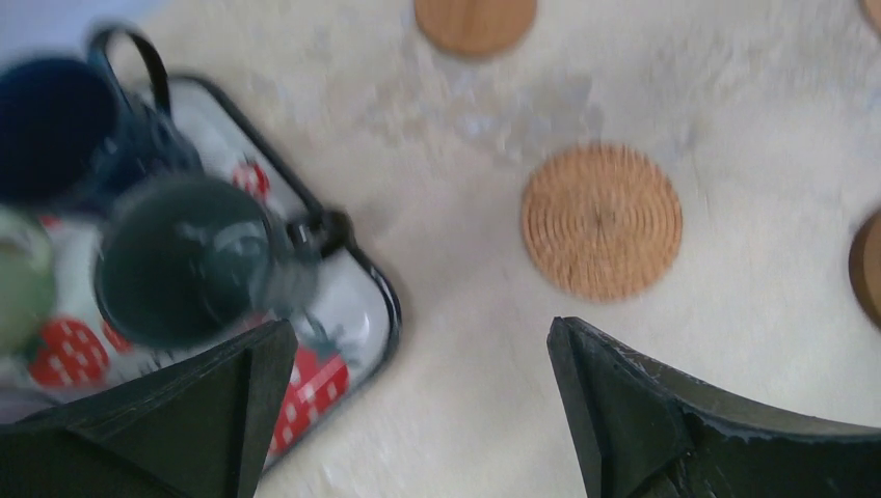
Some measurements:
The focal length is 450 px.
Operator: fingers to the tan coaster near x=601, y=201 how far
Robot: 19.9 cm
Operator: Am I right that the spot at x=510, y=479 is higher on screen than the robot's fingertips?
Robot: no
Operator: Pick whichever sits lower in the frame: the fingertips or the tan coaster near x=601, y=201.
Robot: the fingertips
